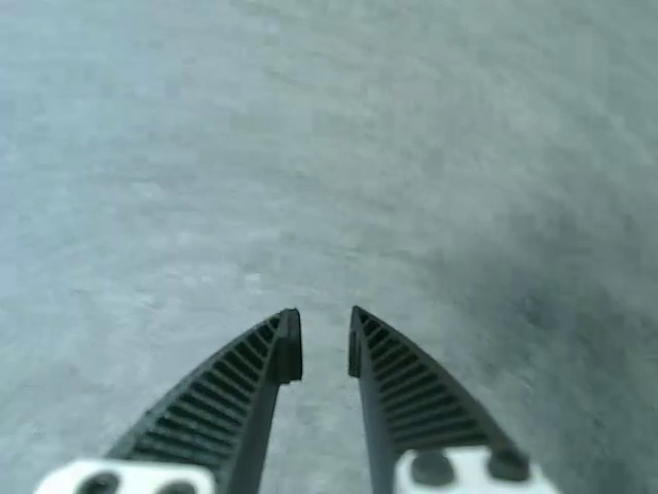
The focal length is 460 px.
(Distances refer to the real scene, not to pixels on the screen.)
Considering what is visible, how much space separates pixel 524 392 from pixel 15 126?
1.208ft

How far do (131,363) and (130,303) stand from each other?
0.036 metres

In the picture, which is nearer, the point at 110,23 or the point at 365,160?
the point at 365,160

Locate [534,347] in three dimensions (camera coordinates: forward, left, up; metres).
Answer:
(0.251, -0.111, -0.053)

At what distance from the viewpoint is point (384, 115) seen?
29.3 cm

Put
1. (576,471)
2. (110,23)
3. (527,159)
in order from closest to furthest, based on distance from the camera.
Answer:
(576,471) < (527,159) < (110,23)

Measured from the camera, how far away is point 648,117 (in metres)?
0.274

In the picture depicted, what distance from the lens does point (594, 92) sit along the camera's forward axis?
0.922ft

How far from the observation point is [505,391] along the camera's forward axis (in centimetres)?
24.8

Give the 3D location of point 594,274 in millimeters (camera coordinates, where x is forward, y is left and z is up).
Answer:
(255, -146, -14)

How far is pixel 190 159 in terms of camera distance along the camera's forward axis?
30.3 cm

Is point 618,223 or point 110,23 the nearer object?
point 618,223

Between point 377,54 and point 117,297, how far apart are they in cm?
22.6

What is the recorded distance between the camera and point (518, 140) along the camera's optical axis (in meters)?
0.279

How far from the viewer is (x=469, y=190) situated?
0.275 meters

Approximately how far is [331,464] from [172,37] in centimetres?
29.6

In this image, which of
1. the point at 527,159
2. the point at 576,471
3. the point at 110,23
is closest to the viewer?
the point at 576,471

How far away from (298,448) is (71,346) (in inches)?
5.91

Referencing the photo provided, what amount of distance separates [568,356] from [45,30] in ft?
1.352

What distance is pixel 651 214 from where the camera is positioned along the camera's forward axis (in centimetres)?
26.0

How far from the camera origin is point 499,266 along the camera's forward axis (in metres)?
0.263

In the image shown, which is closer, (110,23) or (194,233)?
(194,233)

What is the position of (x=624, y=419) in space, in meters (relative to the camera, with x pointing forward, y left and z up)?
(0.238, -0.152, -0.087)
